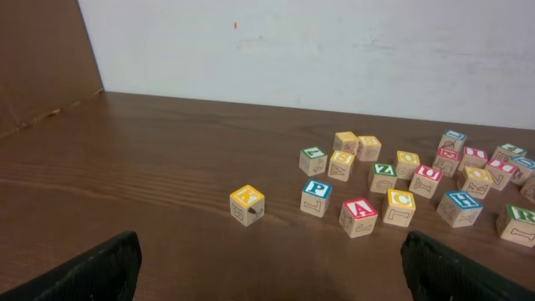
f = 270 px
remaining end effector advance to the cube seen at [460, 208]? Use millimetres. 178 mm.
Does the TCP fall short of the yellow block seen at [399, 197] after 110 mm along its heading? Yes.
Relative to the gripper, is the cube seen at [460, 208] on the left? No.
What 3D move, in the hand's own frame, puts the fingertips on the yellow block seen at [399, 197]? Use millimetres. Right by 155 mm; down by 119 mm; forward by 193 mm.
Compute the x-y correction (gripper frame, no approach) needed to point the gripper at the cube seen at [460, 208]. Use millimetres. Right by 219 mm; down by 123 mm.
